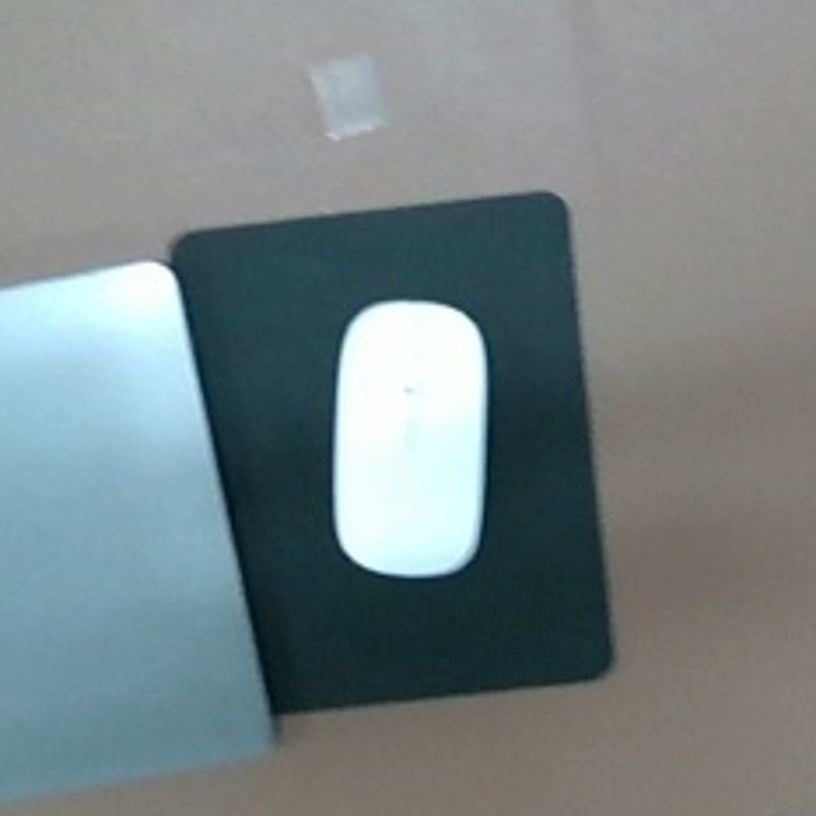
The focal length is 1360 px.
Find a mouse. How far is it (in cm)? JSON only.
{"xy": [411, 436], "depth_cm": 55.1}
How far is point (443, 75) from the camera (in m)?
0.542
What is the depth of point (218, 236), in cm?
54.9
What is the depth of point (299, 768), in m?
0.579
